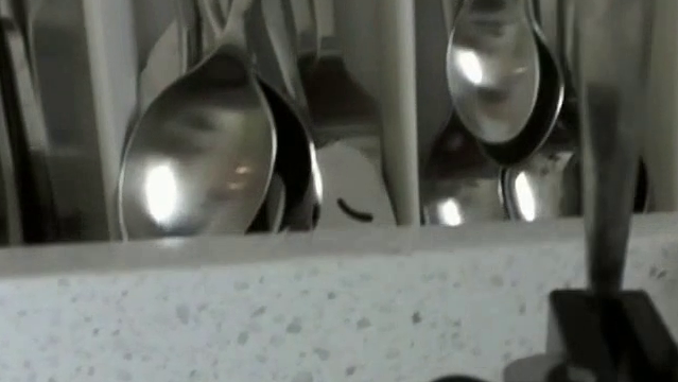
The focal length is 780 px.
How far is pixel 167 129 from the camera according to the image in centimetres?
31.9

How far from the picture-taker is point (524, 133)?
0.322 metres

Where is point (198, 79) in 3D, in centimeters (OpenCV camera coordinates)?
(-5.5, -4.5, 33.4)

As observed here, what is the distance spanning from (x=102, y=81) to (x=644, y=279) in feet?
0.723

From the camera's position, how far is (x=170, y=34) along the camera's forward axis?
13.72 inches

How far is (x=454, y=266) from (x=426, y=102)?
140mm

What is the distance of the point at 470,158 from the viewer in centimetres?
33.2

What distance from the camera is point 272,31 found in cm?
34.3

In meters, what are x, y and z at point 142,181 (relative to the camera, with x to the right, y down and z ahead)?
(-0.073, -0.003, 0.309)

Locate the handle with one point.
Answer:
[615, 86]

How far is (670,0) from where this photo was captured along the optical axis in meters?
0.319

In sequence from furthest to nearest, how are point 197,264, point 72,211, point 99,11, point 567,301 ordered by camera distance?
point 72,211, point 99,11, point 197,264, point 567,301

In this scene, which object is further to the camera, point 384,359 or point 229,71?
point 229,71

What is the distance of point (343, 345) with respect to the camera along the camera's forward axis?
0.212 meters

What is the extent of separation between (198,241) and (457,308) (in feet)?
0.248

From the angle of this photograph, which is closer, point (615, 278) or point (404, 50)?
point (615, 278)

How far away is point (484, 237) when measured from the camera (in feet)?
0.711

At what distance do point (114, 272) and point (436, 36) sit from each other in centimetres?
18.3
